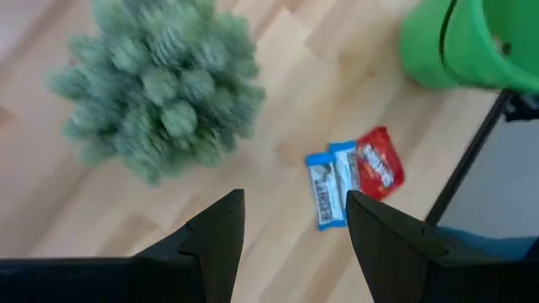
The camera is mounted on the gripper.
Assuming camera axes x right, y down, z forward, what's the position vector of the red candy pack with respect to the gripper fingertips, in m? 0.126, -0.008, 0.235
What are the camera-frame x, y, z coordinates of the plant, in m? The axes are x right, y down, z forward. -0.064, -0.036, 0.160
